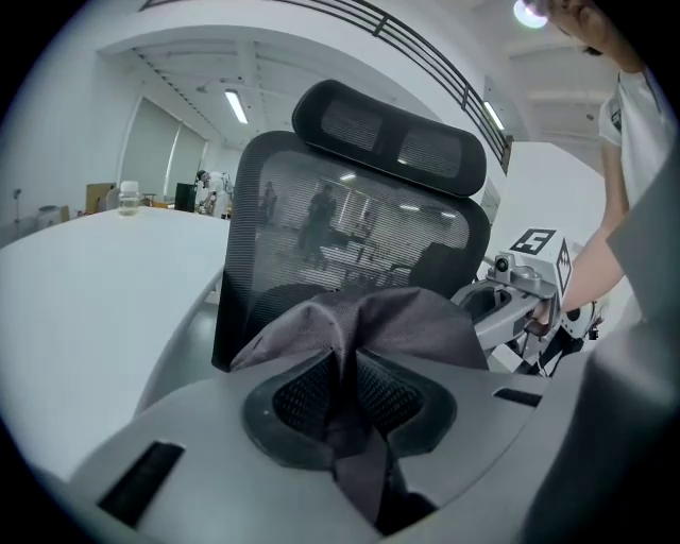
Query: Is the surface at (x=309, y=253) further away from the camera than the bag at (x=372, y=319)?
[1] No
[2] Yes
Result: 2
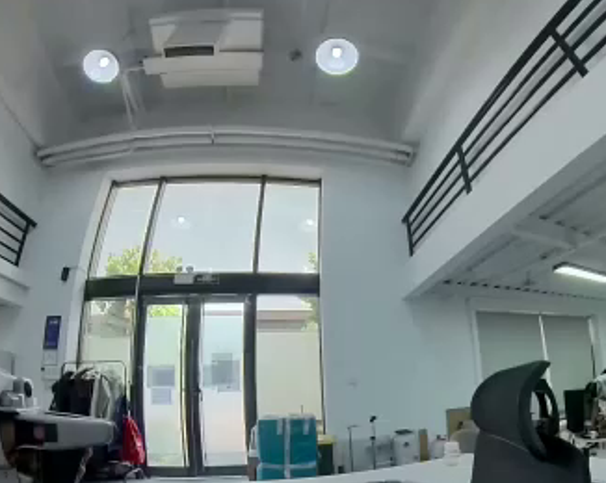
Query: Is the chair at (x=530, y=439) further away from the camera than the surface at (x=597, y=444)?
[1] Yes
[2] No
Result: 2
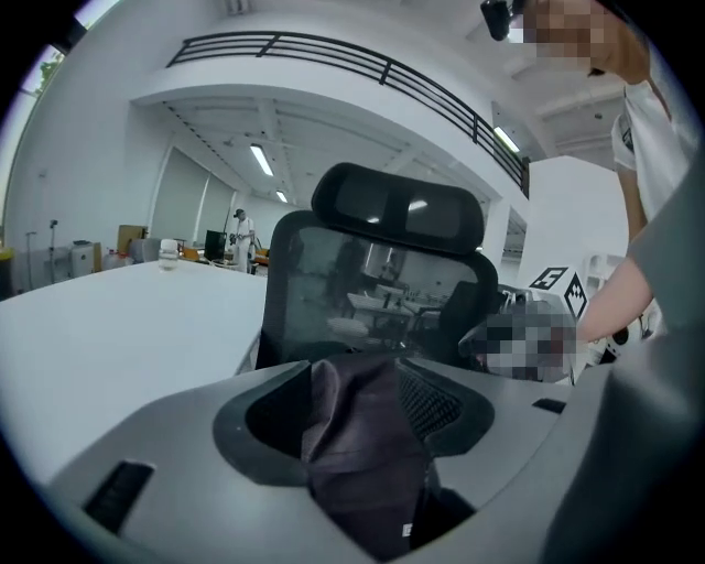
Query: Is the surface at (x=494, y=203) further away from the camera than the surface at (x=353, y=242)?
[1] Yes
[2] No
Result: 1
